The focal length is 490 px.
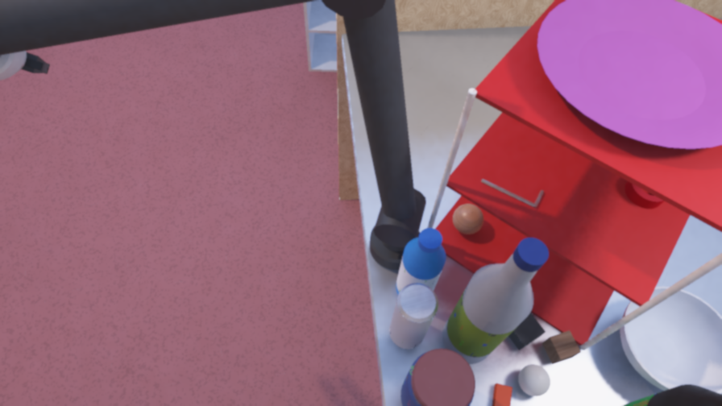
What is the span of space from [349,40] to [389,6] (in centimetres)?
5.2

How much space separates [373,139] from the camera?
1.830ft

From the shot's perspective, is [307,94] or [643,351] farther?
[307,94]

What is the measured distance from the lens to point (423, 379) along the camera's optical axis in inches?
23.37

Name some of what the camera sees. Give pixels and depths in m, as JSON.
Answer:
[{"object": "ball", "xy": [468, 219], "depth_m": 0.785}, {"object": "bottle", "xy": [494, 303], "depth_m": 0.547}, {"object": "block", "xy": [561, 347], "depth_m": 0.703}, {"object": "bowl", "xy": [676, 342], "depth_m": 0.740}]

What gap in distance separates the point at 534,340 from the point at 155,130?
5.071 feet

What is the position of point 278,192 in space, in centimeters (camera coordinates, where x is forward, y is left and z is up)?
(168.5, 28.3, 3.7)

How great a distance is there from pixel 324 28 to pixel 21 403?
1501mm

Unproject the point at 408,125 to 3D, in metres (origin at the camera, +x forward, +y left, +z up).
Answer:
(0.951, -0.093, 0.150)

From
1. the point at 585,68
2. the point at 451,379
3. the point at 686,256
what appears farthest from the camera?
the point at 686,256

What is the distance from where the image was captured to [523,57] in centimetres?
54.9

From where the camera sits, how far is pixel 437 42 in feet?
3.528

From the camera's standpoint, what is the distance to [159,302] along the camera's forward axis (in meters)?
1.471

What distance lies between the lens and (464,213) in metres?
0.789

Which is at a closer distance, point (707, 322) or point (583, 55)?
point (583, 55)

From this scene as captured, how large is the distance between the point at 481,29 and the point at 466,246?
0.552 metres

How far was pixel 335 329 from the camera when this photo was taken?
4.736 ft

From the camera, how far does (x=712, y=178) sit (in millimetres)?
470
